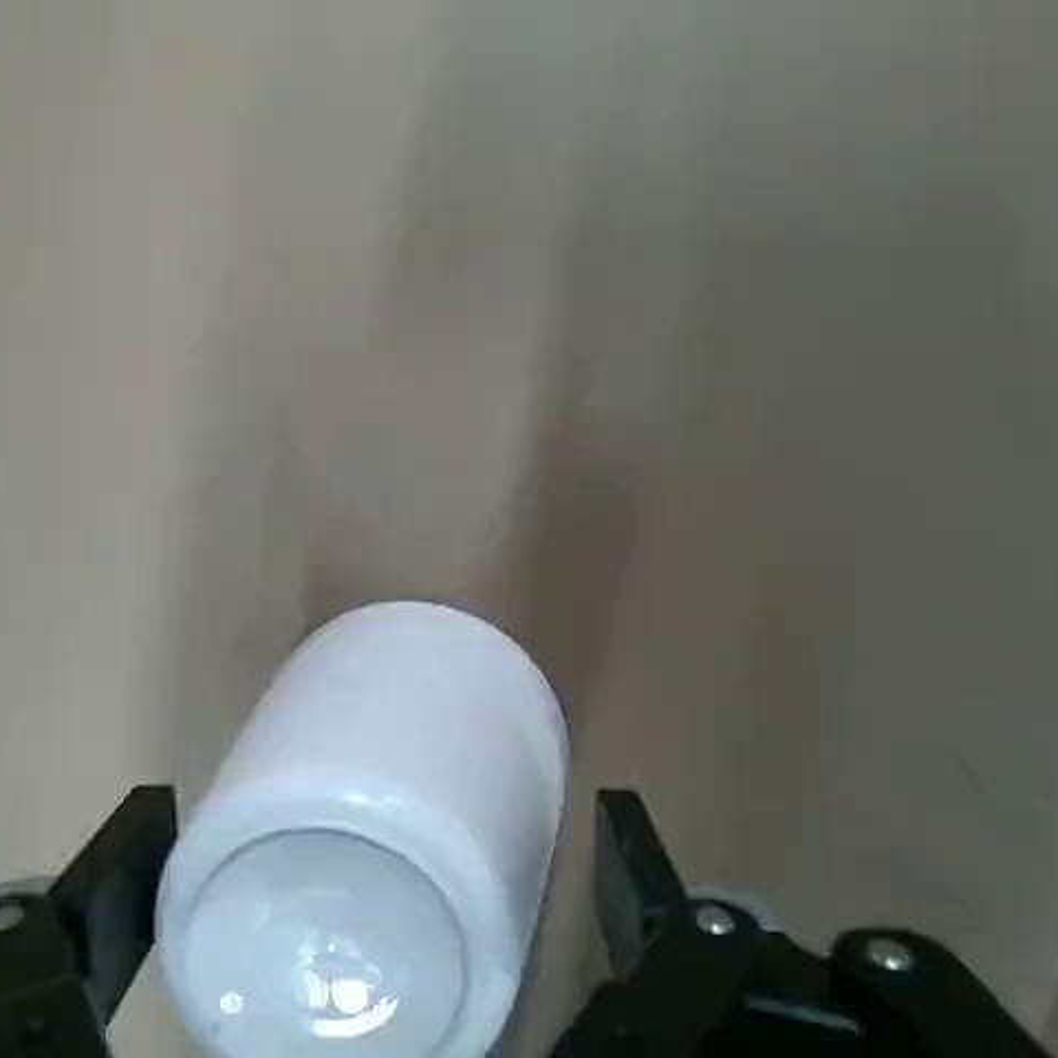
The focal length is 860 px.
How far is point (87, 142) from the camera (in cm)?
19.8
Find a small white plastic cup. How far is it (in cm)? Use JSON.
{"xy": [355, 876], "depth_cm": 12.1}
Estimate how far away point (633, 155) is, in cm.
18.5
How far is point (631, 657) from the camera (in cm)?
19.7
